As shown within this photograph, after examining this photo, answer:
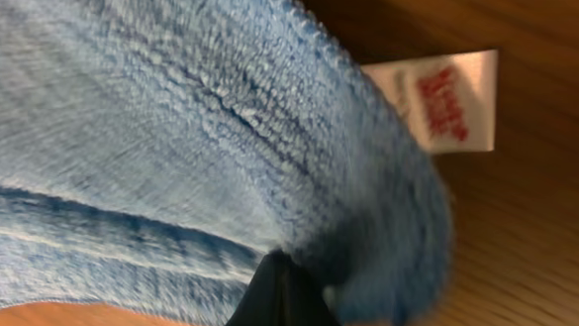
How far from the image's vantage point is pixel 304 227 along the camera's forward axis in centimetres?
9.1

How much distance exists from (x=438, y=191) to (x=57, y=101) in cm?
11.0

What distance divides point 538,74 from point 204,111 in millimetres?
76

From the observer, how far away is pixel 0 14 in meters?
0.086

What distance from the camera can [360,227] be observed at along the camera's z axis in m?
0.088

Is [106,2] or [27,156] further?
[27,156]

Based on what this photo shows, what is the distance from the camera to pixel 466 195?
0.078 m

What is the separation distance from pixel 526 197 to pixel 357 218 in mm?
39

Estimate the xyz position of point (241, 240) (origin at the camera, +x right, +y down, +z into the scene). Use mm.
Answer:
(-15, 24, 99)

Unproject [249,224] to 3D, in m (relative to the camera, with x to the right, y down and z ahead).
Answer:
(-0.012, 0.018, 0.096)

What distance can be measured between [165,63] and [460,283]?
0.320 ft

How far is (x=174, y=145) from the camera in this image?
9.0cm

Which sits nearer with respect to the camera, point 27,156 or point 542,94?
point 542,94

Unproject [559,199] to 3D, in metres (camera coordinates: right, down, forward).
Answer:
(0.061, 0.008, 0.074)

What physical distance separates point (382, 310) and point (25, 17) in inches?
5.18

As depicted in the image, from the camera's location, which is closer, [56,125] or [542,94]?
[542,94]

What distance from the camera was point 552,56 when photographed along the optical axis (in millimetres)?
65

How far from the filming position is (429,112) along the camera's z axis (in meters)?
0.074

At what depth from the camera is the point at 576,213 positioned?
0.075 m

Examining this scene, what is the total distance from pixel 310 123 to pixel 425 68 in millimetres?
29

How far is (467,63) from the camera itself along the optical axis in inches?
2.69
